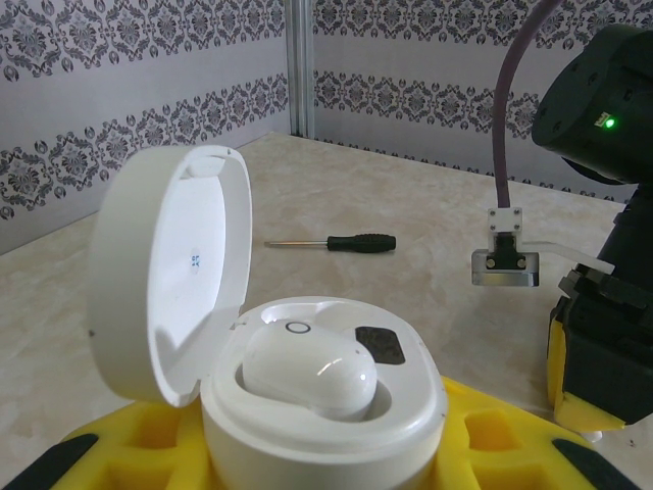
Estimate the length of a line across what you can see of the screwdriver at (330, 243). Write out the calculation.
True size: about 14.5 cm
Endpoints: (264, 243), (395, 243)
Size in the image = 395 - 264 = 131 px
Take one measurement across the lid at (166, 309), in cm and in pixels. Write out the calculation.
True size: about 3.4 cm
Endpoints: (160, 400), (177, 147)
Size in the image = sqrt((177 - 160)^2 + (400 - 147)^2) = 254 px
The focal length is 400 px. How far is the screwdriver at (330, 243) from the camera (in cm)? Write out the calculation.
Distance from the camera = focal length * true size / size in the image = 400 * 14.5 / 131 = 44.3 cm
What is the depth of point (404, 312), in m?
0.362
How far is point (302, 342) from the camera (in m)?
0.060
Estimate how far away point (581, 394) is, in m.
0.231
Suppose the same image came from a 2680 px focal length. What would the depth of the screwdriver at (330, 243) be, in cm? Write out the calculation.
Distance from the camera = focal length * true size / size in the image = 2680 * 14.5 / 131 = 296.6 cm
